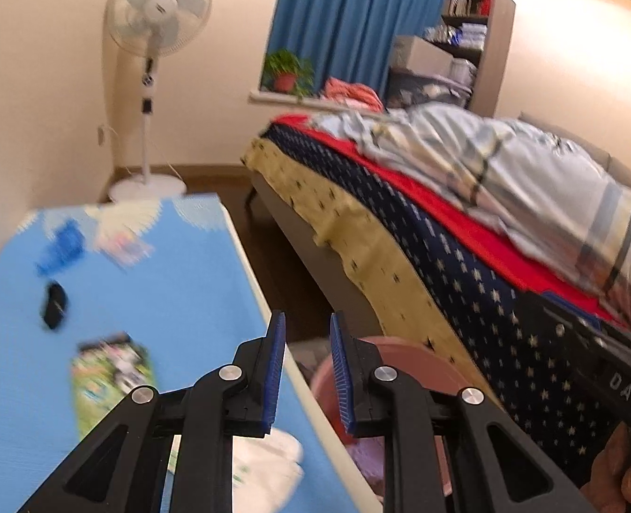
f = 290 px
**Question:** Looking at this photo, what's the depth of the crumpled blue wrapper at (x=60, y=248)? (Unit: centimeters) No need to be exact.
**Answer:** 32 cm.

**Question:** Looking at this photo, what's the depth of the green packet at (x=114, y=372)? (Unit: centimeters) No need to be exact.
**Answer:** 22 cm.

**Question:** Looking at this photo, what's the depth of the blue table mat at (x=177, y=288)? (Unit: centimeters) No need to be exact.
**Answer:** 36 cm.

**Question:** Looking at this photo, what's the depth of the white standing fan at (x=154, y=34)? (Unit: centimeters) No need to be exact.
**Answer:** 76 cm.

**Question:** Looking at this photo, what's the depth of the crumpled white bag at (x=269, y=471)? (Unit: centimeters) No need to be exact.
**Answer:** 19 cm.

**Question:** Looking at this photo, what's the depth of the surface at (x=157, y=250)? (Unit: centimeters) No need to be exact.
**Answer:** 41 cm.

